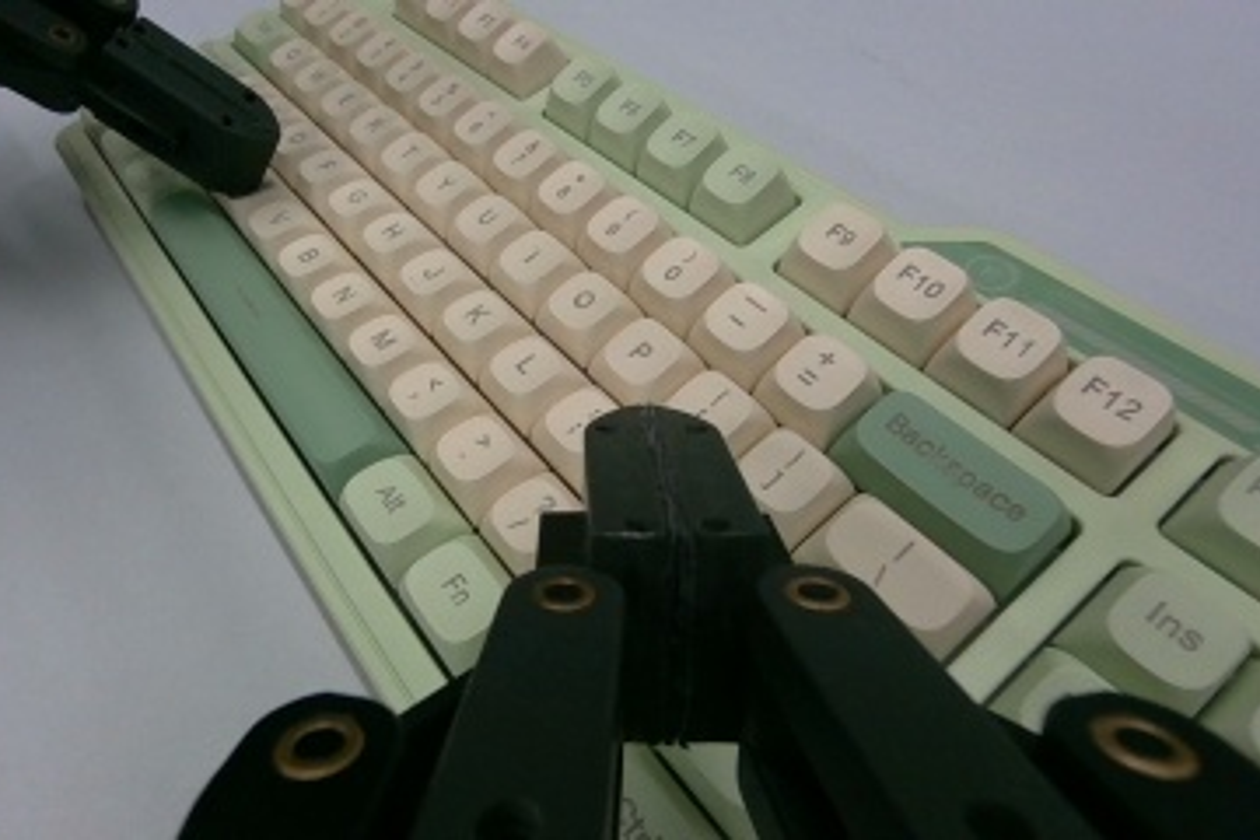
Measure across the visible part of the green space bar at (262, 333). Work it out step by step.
Real span ~ 1.6 cm
Edges: (235, 353), (296, 311)
Span in the image = sqrt((296 - 235)**2 + (353 - 311)**2) = 74 px
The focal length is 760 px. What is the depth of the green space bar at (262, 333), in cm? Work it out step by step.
Distance = focal length * real span / span in the image = 760 * 1.6 / 74 = 16.4 cm
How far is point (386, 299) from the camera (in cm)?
17.7
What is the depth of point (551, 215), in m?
0.177
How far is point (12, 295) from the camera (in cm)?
23.5
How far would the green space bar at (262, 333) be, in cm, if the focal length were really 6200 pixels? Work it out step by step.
Distance = focal length * real span / span in the image = 6200 * 1.6 / 74 = 134.1 cm
